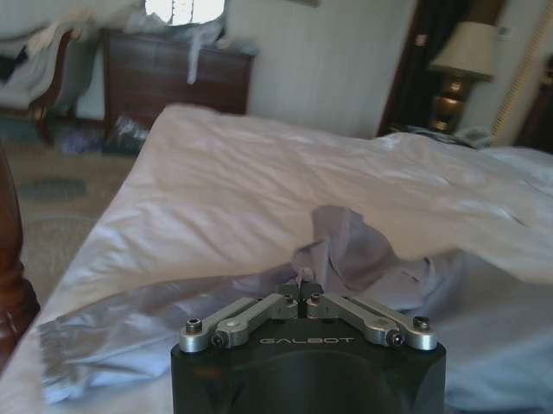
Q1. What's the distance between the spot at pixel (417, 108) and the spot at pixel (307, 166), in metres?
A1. 2.987

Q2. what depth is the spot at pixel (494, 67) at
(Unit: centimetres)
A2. 238.9

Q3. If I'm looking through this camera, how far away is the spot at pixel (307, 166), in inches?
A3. 43.2

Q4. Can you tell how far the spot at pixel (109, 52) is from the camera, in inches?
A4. 102.1

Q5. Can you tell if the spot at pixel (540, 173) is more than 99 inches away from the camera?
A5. No.

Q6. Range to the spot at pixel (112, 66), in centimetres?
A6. 264.1

